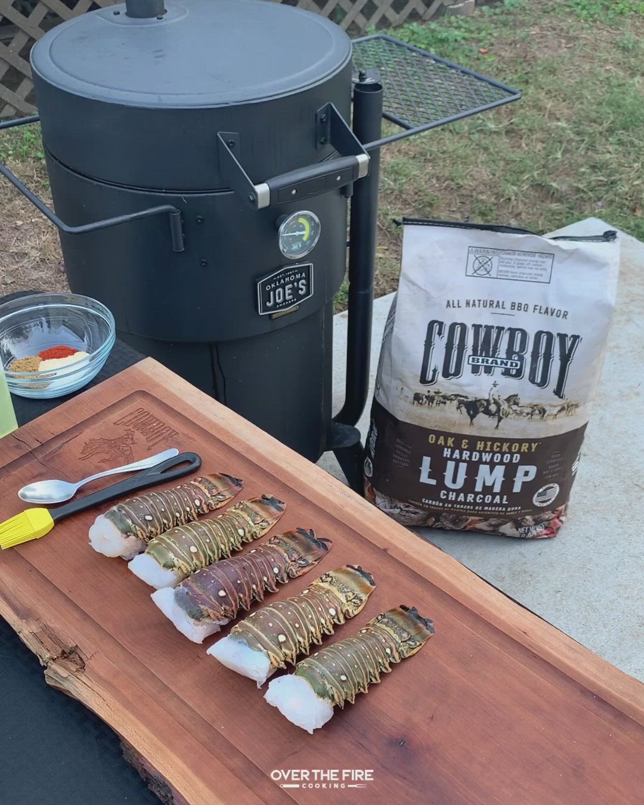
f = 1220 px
Could you tell me whether the raw lobster tail meat at pixel (x=237, y=583) would fit into a gap 0.1 m wide? Return a boolean. true
Order the round smoker body at pixel (x=213, y=296) and the raw lobster tail meat at pixel (x=237, y=583) by distance to the camera: which is closest? raw lobster tail meat
what length is the metal spoon
Report lengths in m. Roughly is fine. Just the number. 0.2
Between the round smoker body at pixel (x=213, y=296) and the raw lobster tail meat at pixel (x=237, y=583), how far is it? Report lengths in m. Roughly is fine. Just the number. 0.6
I need the length of the raw lobster tail meat at pixel (x=237, y=583). Report lengths in m. Roughly is fine. Just the number. 0.2
The metal spoon — depth? Report lengths in m. Roughly is fine. Just the number. 1.4
